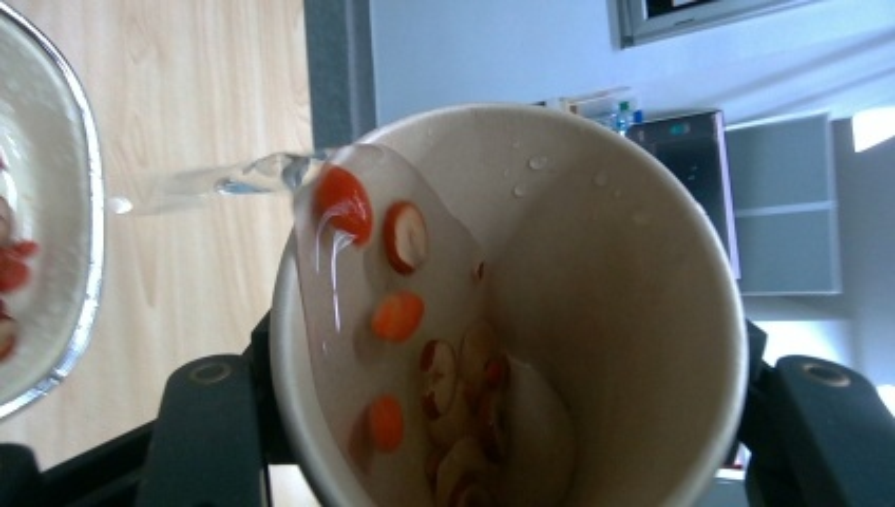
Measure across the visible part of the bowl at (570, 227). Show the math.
True size ≈ 7.4 cm
Edge pixels: (273, 305), (739, 305)
Size in pixels = 739 - 273 = 466 px
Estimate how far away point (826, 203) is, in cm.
167.6
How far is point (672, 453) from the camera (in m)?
0.071
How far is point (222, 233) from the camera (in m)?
0.375
